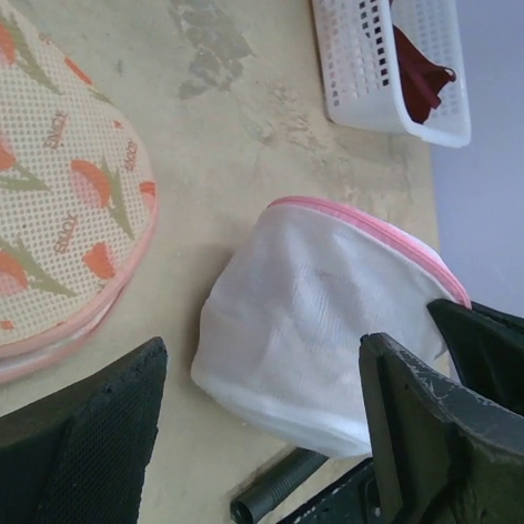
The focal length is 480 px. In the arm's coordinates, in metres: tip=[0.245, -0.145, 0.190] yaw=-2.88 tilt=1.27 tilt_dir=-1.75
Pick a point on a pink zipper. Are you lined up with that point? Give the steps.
Pink zipper: at (384, 232)
Going straight down, the gripper lands at: (36, 348)
Gap right in the picture ~ 0.148 m
Gap up in the picture ~ 0.074 m
Picture right, in the arm's axes = (cos(yaw), sin(yaw)) = (cos(-2.88), sin(-2.88)) = (-0.966, -0.259)
Picture up, in the arm's axes = (-sin(yaw), cos(yaw)) = (0.259, -0.966)
Move = gap right * picture right + gap up * picture up = 0.148 * (-0.966, -0.259) + 0.074 * (0.259, -0.966) = (-0.124, -0.110) m
New position = tip + move = (0.245, -0.145) + (-0.124, -0.110) = (0.121, -0.255) m
Distance to move = sqrt((-0.124)**2 + (-0.110)**2) = 0.166 m
Lined up (within 0.02 m)? 0.166 >= 0.02, so no
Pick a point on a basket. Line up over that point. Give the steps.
Basket: at (359, 71)
Going straight down, the gripper lands at: (36, 348)
Gap right in the picture ~ 0.283 m
Gap up in the picture ~ 0.294 m
Picture right, in the arm's axes = (cos(yaw), sin(yaw)) = (cos(-2.88), sin(-2.88)) = (-0.966, -0.259)
Picture up, in the arm's axes = (-sin(yaw), cos(yaw)) = (0.259, -0.966)
Move = gap right * picture right + gap up * picture up = 0.283 * (-0.966, -0.259) + 0.294 * (0.259, -0.966) = (-0.197, -0.357) m
New position = tip + move = (0.245, -0.145) + (-0.197, -0.357) = (0.048, -0.502) m
Distance to move = sqrt((-0.197)**2 + (-0.357)**2) = 0.408 m
Lined up to begin with (within 0.02 m)? 0.408 >= 0.02, so no
